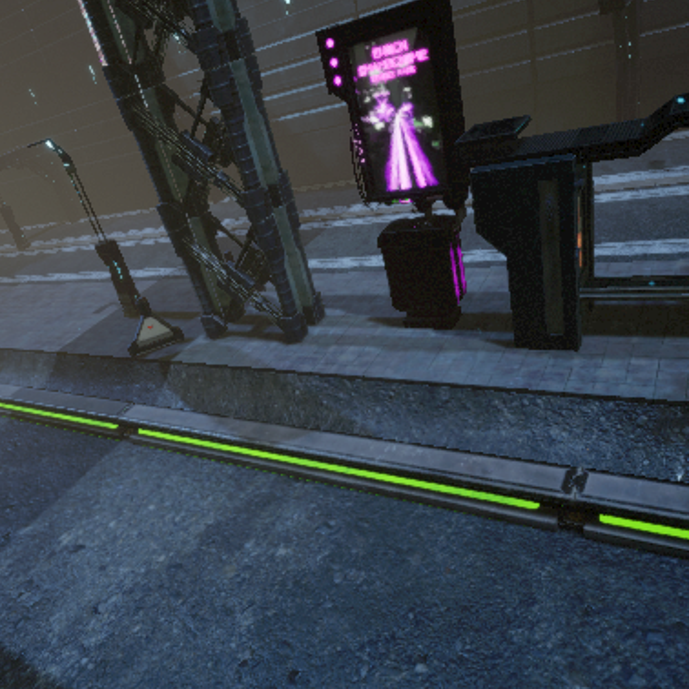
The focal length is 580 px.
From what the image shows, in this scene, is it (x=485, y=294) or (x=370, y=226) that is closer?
(x=485, y=294)

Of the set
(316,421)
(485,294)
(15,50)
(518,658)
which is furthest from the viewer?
(15,50)

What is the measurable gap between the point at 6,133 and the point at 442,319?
34214mm

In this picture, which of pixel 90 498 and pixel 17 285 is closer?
pixel 90 498

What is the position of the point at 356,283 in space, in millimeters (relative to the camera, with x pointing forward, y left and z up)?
(16257, -240, 1624)

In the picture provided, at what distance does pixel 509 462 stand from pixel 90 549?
795 centimetres

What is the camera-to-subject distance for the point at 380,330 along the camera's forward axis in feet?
44.5

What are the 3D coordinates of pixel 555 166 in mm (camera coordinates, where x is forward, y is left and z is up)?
(9723, -3182, 2711)

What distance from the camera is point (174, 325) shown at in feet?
55.0

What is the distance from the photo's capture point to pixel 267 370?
13253mm

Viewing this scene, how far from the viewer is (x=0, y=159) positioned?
31.1m

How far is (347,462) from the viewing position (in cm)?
1046

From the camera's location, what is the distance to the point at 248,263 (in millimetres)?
14715

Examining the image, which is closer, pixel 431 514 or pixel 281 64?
pixel 431 514

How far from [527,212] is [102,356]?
1181cm

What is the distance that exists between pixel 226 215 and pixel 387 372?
17202 millimetres

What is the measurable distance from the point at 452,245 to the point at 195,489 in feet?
23.6

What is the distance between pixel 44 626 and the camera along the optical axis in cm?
925

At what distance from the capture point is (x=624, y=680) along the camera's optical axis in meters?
7.02

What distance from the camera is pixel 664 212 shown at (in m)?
15.5

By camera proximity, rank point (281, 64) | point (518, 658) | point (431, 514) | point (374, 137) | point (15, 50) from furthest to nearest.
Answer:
point (15, 50) > point (281, 64) > point (374, 137) > point (431, 514) > point (518, 658)

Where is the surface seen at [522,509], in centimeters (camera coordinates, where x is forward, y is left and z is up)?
(931, -270, -258)

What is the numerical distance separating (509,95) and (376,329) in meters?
13.1
